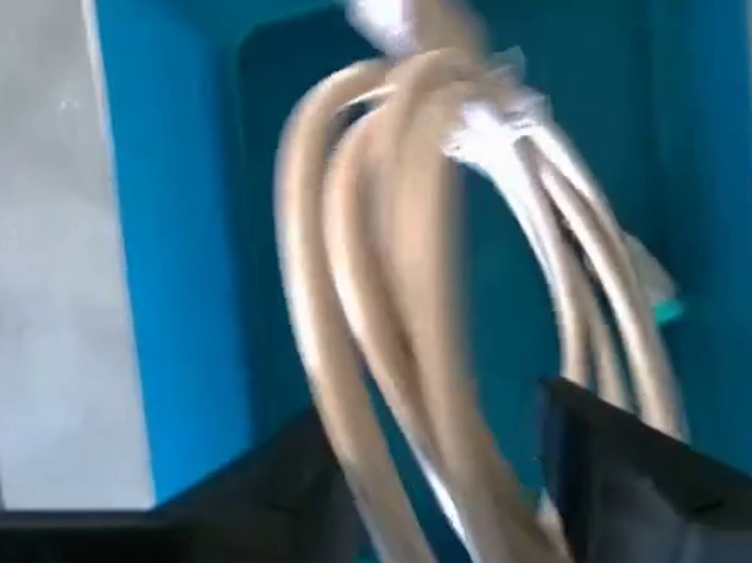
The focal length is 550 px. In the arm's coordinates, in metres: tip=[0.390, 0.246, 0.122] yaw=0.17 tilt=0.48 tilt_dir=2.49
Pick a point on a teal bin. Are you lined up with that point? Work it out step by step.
Teal bin: pixel (636, 61)
Where the gripper would land: (466, 404)
Error right in the picture ~ 0.035 m
Error up in the picture ~ 0.106 m
Picture right, in the arm's axes = (cos(yaw), sin(yaw)) = (cos(0.17), sin(0.17)) = (0.986, 0.169)
Picture up, in the arm's axes = (-sin(yaw), cos(yaw)) = (-0.169, 0.986)
Move = error right * picture right + error up * picture up = 0.035 * (0.986, 0.169) + 0.106 * (-0.169, 0.986) = (0.017, 0.110) m
Target = tip + move = (0.390, 0.246) + (0.017, 0.110) = (0.407, 0.356) m
Distance to move = sqrt(0.017**2 + 0.110**2) = 0.111 m
Lined up (within 0.02 m)? 0.111 >= 0.02, so no
